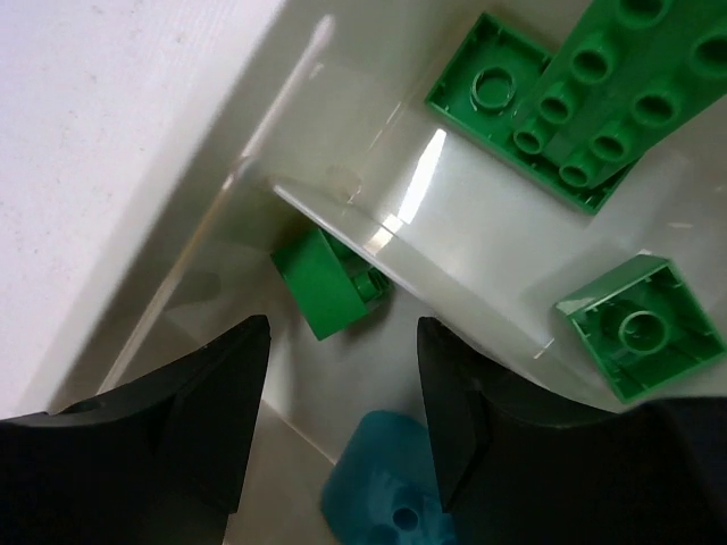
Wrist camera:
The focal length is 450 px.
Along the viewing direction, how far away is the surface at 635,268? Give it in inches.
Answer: about 5.3 inches
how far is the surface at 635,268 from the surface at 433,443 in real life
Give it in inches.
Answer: about 3.2 inches
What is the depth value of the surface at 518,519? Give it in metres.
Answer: about 0.066 metres
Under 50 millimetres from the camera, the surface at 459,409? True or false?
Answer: false
